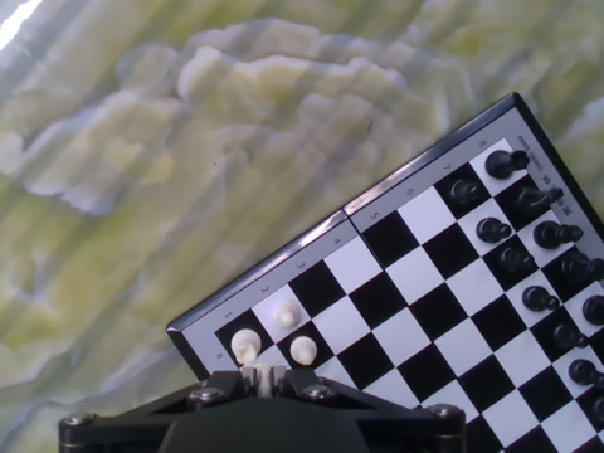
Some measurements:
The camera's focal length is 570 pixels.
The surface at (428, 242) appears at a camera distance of 29.9 centimeters.
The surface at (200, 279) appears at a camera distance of 30.4 centimeters.
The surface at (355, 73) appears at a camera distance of 31.0 centimeters.
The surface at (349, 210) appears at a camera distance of 29.7 centimeters.
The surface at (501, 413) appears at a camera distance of 30.3 centimeters.
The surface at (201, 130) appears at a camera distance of 30.3 centimeters.
